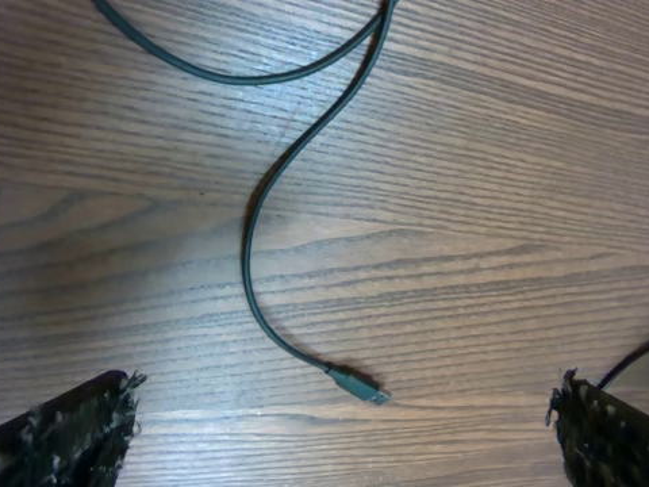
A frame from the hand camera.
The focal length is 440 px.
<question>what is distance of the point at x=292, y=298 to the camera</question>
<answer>0.248 m</answer>
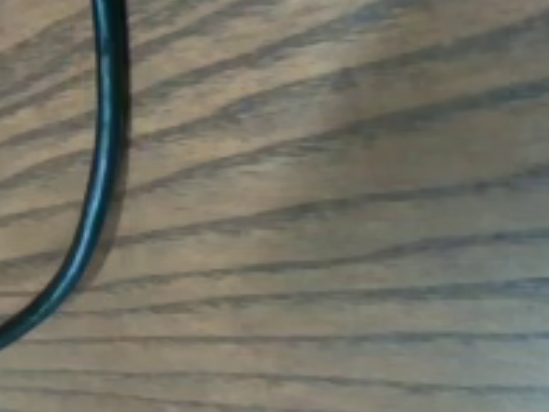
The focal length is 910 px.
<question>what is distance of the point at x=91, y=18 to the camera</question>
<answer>0.167 m</answer>
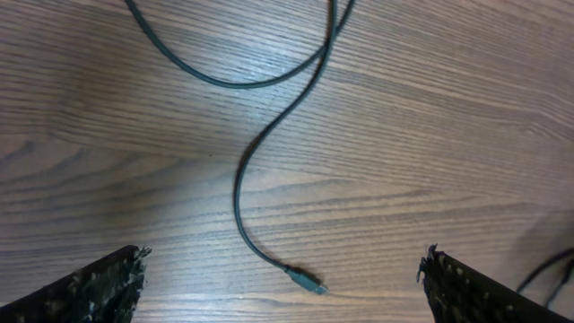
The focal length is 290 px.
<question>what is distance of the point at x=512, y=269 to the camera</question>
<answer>0.376 m</answer>
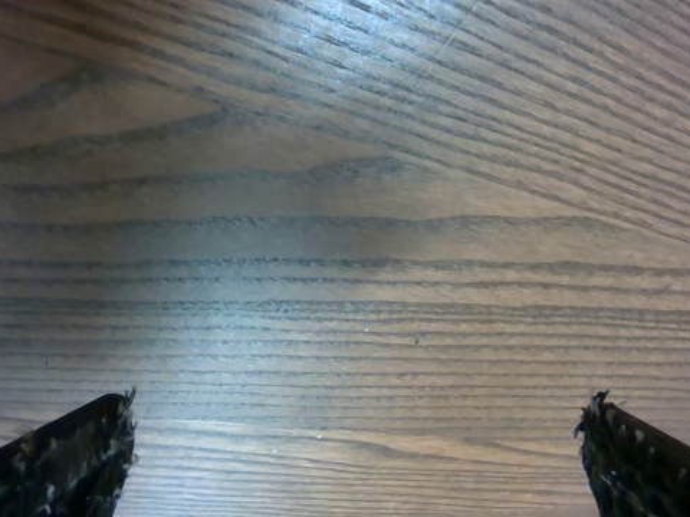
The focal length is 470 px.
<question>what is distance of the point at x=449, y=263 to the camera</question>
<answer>0.167 m</answer>
